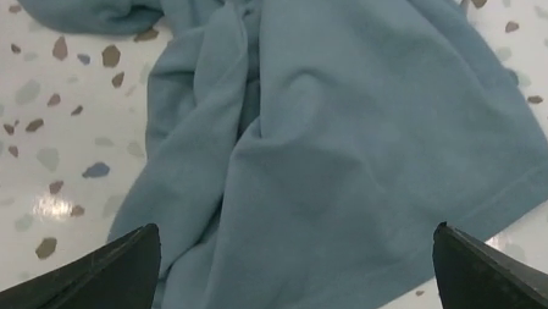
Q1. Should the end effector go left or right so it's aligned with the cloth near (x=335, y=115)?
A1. right

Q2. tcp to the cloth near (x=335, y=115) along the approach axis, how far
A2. about 4.5 inches

